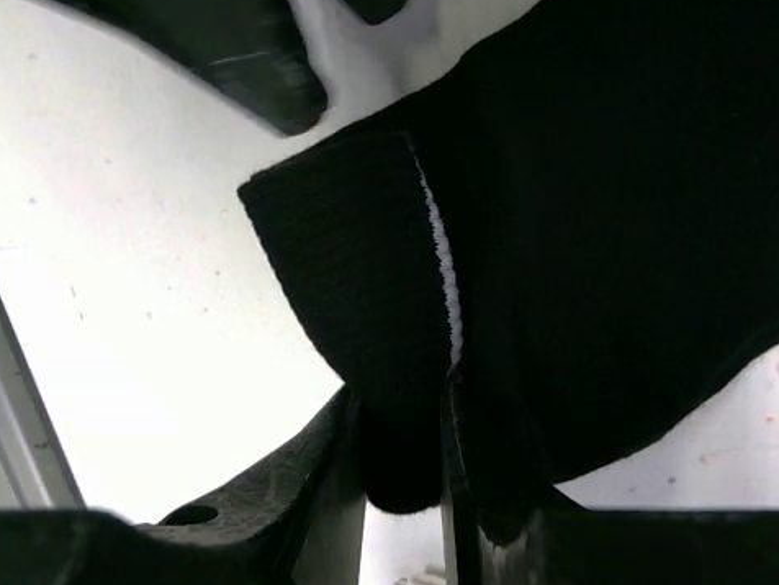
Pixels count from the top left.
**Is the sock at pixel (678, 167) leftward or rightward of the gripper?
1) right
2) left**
1

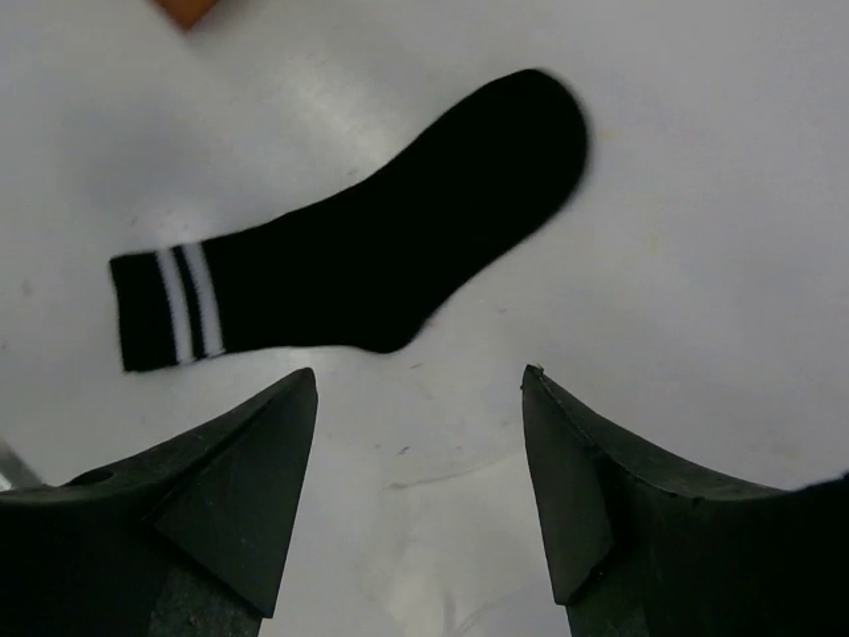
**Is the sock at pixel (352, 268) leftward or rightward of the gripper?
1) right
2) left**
2

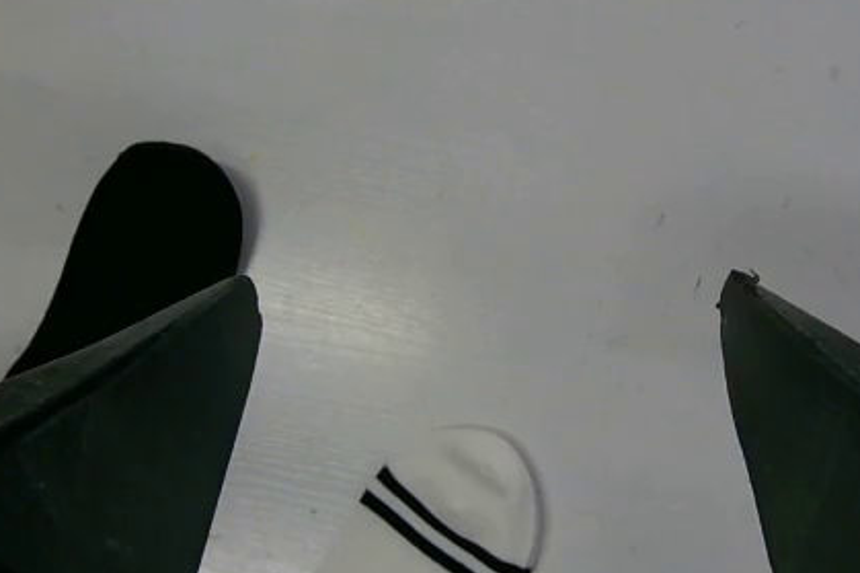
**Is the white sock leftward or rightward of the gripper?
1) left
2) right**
1

